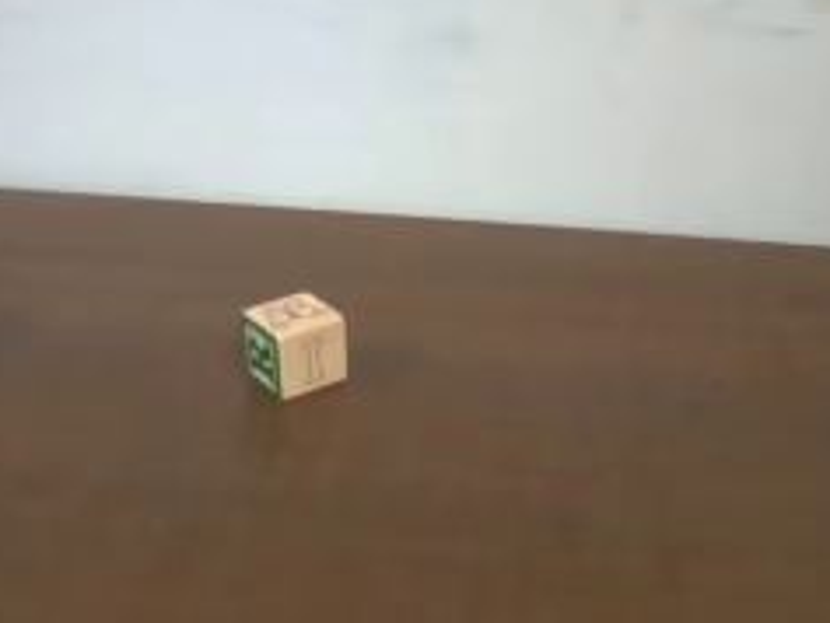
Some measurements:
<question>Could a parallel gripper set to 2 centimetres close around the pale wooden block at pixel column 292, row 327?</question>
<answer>nope</answer>
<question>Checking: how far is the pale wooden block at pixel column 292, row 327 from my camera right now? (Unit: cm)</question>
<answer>45.3 centimetres</answer>
